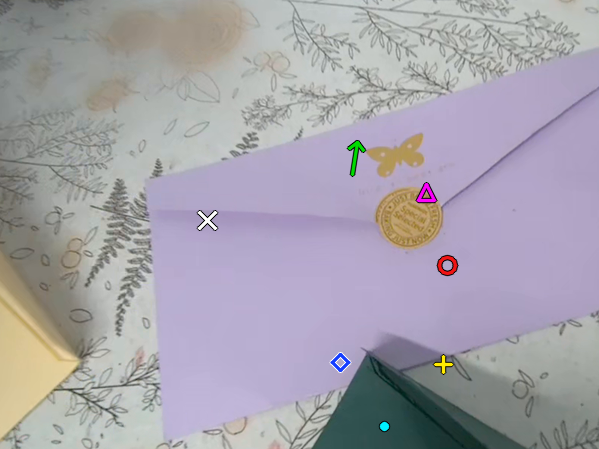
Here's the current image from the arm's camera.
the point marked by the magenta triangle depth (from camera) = 8.3 in.
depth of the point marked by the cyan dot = 6.7 in.
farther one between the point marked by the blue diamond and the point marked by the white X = The point marked by the white X.
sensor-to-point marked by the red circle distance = 7.6 in.
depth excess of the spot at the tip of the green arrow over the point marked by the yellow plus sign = 2.3 in.
